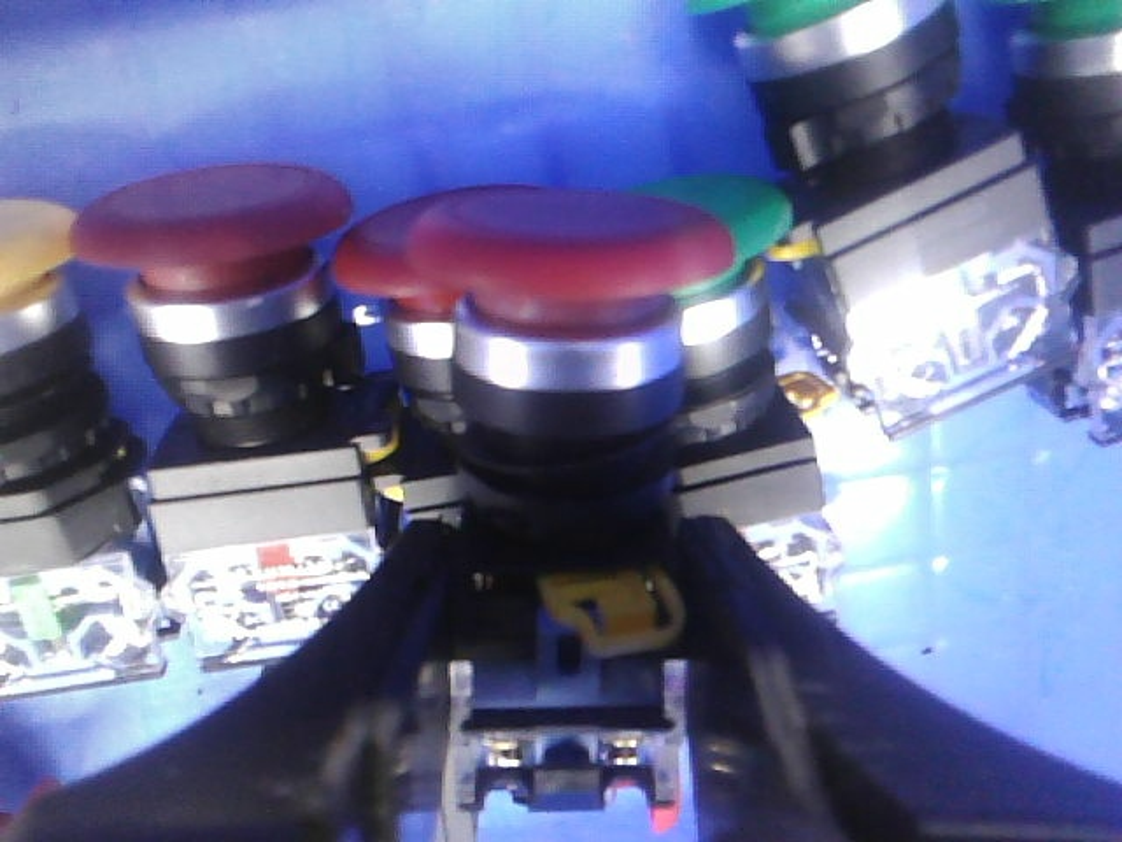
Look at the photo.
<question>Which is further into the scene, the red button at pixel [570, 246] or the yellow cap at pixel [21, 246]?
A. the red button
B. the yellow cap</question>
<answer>B.</answer>
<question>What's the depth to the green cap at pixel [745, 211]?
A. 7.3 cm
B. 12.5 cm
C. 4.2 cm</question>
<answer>B.</answer>
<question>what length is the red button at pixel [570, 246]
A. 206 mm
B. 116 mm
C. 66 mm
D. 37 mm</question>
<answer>D.</answer>
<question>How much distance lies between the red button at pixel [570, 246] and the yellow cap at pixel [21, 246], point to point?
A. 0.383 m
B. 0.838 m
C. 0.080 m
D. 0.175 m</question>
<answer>C.</answer>
